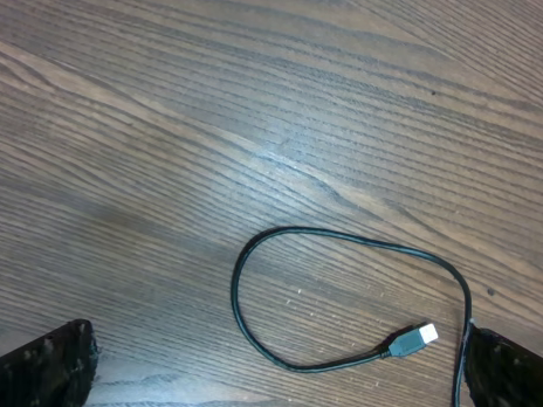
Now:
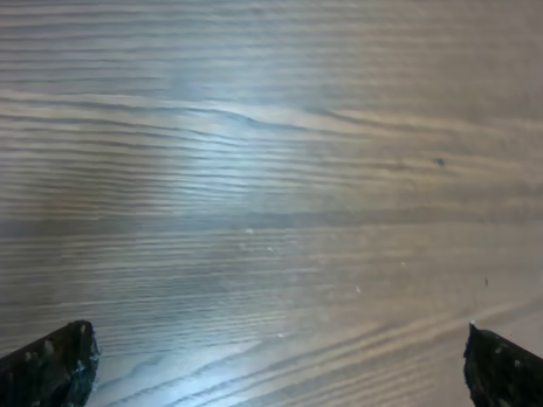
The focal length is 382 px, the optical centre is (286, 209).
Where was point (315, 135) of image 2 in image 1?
[387, 226]
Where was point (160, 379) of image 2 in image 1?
[167, 398]
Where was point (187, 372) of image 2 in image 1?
[193, 401]
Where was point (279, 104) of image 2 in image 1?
[365, 189]
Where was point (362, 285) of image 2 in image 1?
[381, 381]
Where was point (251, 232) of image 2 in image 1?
[300, 291]
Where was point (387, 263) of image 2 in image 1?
[412, 369]
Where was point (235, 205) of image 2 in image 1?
[296, 262]
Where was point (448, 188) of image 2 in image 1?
[491, 319]
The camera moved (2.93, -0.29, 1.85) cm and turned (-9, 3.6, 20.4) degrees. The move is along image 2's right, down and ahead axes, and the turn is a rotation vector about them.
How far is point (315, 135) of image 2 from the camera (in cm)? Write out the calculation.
Same point in image 1: (387, 226)
Lens distortion: small
With the camera's turn undone = (387, 226) rotated by (9, -3.6, -20.4) degrees = (352, 135)
Parallax in x = 352 - 315 = 37 px
Pixels from centre = 352 - 286 = 66 px
Depth = (focal length × move right - pixels from centre × move ahead) / parallax = (382 × 2.93 - 66 × 1.85) / 37 = (1119.26 - 122.1) / 37 = 997.16 / 37 = 27.0 cm
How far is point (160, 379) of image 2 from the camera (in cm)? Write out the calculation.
Same point in image 1: (167, 398)
Lens distortion: small
With the camera's turn undone = (167, 398) rotated by (9, -3.6, -20.4) degrees = (210, 363)
Parallax in x = 210 - 160 = 50 px
Pixels from centre = 210 - 286 = -76 px
Depth = (focal length × move right - pixels from centre × move ahead) / parallax = (382 × 2.93 - (-76) × 1.85) / 50 = (1119.26 - (-140.6)) / 50 = 1259.86 / 50 = 25.2 cm
